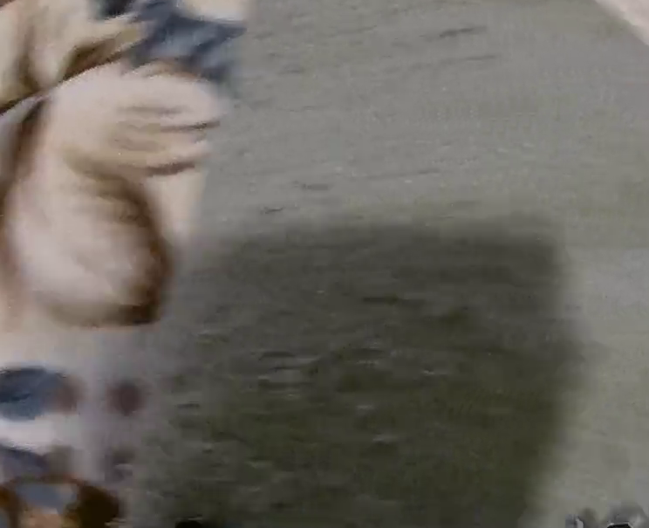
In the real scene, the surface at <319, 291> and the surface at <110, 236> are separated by 6.8cm, point to point.
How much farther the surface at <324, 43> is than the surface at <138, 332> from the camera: 4.2cm.
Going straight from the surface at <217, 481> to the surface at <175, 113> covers 12.2cm.
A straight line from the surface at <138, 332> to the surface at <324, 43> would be 12.2cm long.
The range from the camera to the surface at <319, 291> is 14.4cm.
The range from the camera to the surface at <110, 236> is 15.6cm.
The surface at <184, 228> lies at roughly 16.2cm from the camera.
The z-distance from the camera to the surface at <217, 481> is 12.3cm.
